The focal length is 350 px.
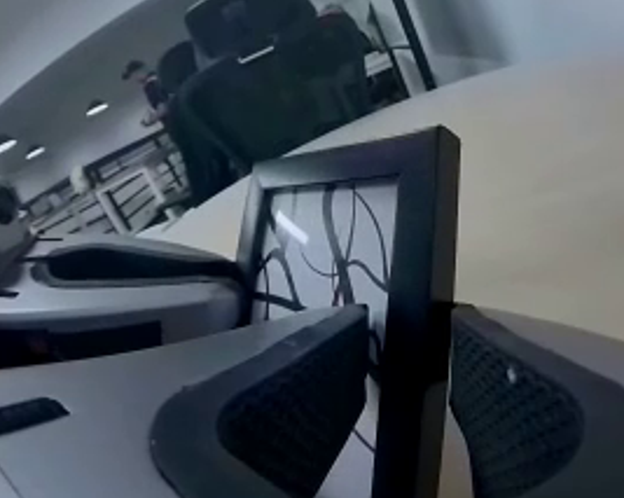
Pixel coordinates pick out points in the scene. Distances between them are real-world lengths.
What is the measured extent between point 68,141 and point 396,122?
4.865 meters

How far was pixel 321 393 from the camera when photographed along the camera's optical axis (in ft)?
0.329

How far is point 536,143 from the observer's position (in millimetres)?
286

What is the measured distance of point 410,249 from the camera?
0.359ft

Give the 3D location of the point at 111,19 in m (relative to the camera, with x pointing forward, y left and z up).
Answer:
(2.734, 2.018, 1.952)

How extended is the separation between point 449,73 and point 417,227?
219.1cm

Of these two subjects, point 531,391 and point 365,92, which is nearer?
point 531,391

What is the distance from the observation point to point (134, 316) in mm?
133

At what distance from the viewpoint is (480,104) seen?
0.464 meters

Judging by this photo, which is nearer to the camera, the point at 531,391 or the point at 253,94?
the point at 531,391

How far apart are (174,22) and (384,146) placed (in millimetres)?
4054

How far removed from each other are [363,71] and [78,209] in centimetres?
390.5

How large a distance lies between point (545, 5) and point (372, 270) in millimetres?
891

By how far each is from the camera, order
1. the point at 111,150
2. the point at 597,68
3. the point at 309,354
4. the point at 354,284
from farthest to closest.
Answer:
the point at 111,150 > the point at 597,68 > the point at 354,284 > the point at 309,354

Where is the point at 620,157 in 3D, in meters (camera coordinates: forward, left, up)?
(0.199, -0.234, 0.055)

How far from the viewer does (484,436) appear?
0.091m

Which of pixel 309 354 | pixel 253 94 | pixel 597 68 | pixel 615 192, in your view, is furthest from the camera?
pixel 253 94

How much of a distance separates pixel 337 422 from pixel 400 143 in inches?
3.53

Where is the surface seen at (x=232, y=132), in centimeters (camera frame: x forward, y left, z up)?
(93.7, 22.7, 30.7)

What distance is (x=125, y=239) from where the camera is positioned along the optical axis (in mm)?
188

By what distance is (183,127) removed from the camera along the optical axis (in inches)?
38.39

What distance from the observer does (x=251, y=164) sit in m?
1.020

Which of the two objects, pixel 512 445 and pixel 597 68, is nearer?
pixel 512 445
